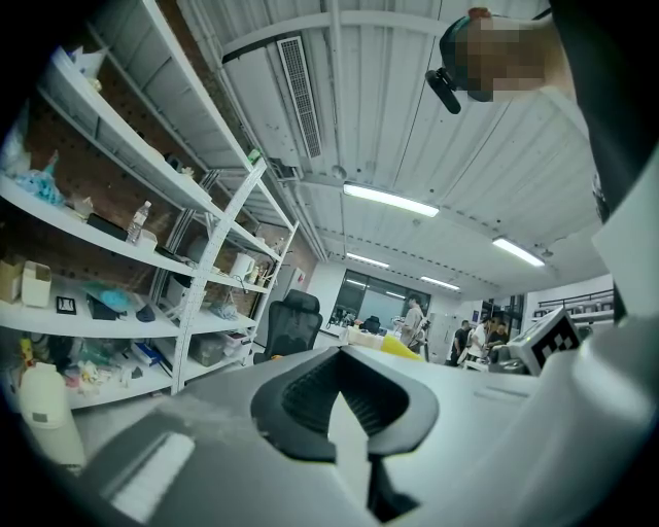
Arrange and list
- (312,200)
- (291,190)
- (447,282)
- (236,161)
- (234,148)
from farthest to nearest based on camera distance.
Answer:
(447,282) > (312,200) > (291,190) > (236,161) > (234,148)

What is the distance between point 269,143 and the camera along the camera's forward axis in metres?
1.424

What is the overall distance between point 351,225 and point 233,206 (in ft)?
8.606

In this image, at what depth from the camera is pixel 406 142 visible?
4.147ft

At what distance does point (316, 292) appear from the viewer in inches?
196.39

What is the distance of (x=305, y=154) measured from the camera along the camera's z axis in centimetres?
157.4

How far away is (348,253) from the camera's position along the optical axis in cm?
408.5

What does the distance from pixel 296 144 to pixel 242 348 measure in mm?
2285

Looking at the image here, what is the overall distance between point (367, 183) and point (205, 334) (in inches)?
102.34

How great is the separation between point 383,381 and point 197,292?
1200 millimetres

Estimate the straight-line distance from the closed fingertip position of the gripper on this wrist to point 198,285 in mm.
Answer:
1146

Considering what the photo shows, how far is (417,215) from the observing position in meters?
2.256

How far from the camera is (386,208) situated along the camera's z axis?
2373 millimetres

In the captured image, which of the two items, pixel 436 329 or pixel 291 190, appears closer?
pixel 291 190

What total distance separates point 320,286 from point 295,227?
3.331 meters

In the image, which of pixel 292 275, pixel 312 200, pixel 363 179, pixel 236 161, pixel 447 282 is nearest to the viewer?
pixel 236 161

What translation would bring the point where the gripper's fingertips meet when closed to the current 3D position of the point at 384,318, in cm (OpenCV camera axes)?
(156.9, 155.5, 451.5)

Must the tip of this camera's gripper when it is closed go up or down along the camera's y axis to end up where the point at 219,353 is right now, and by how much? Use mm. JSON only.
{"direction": "down", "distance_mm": 732}

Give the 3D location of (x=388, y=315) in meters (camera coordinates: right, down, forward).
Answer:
(1.714, 1.518, 4.640)

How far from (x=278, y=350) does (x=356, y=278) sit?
409.7cm

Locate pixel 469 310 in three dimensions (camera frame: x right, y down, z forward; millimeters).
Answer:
(4834, 1545, 4458)

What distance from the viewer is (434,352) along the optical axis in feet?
12.957

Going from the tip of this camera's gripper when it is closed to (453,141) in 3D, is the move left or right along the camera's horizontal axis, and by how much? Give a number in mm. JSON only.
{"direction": "right", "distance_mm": 1139}

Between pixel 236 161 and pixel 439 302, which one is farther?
pixel 439 302

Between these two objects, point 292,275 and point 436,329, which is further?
point 436,329

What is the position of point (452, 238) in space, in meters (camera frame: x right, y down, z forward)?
(2.123, -0.524, 2.383)

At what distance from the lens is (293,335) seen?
1238 mm
